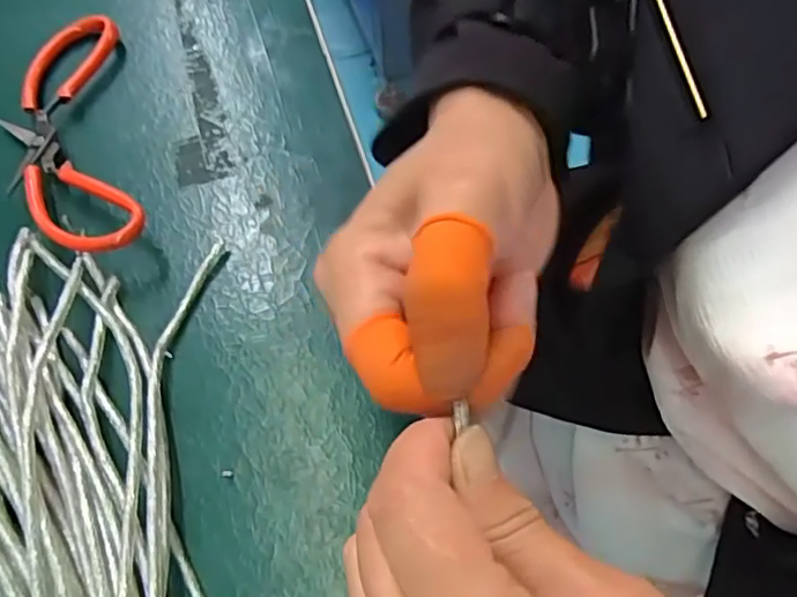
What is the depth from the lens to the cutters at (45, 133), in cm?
32.6
